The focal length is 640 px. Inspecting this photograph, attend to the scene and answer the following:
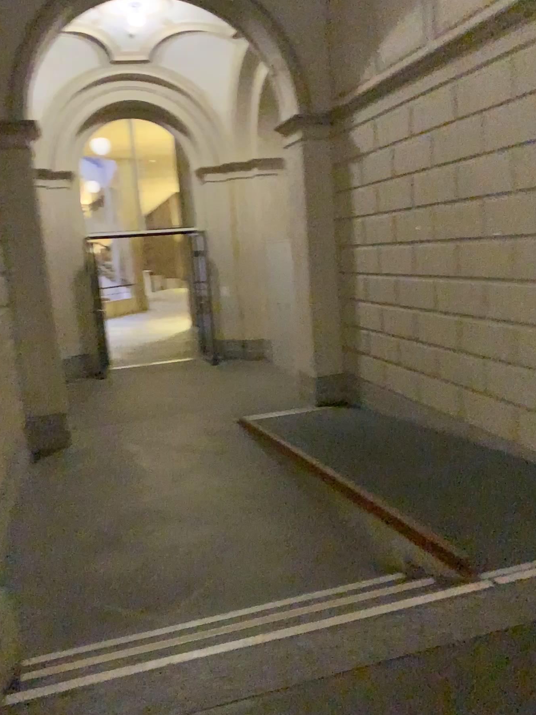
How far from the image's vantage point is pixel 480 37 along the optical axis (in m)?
4.20

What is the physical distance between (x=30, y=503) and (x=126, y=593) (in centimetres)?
170

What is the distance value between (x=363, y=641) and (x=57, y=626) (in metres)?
1.72

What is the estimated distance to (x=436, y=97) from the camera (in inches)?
188

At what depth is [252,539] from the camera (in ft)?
13.3

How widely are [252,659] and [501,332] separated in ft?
9.91

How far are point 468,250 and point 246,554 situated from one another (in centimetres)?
265

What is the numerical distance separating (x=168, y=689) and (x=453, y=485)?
90.1 inches

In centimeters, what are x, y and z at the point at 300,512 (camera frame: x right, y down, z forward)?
(22, 106, 439)

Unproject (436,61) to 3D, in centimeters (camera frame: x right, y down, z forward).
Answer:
(125, -221, 472)

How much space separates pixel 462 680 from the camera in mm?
2071

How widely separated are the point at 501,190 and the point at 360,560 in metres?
2.53

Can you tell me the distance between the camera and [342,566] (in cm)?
358

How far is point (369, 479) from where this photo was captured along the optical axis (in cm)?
413

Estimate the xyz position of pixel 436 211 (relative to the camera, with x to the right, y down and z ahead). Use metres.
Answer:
(1.31, -1.14, 4.97)

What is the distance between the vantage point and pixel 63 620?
129 inches

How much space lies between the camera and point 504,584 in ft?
8.49

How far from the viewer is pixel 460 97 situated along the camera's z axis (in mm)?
4485
